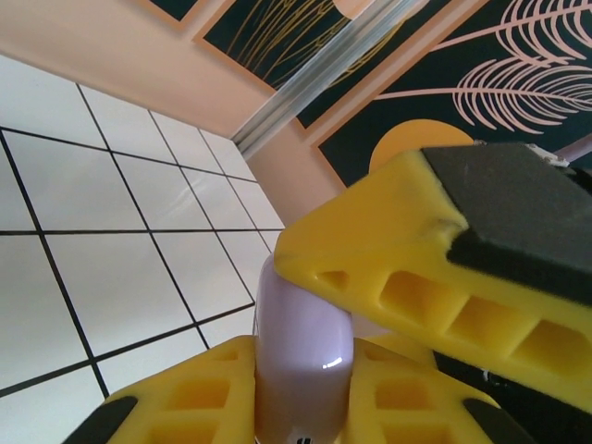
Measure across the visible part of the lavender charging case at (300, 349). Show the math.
Real size ≈ 1.9 cm
Edge pixels: (255, 349), (353, 349)
Size in the image = 353 − 255 = 98 px
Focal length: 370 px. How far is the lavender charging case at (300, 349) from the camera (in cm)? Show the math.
Depth = focal length × real size ÷ size in the image = 370 × 1.9 ÷ 98 = 7.2 cm
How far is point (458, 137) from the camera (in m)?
0.575
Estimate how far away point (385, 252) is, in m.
0.063
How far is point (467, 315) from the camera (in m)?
0.068
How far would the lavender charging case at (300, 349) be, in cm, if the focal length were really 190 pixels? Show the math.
Depth = focal length × real size ÷ size in the image = 190 × 1.9 ÷ 98 = 3.7 cm
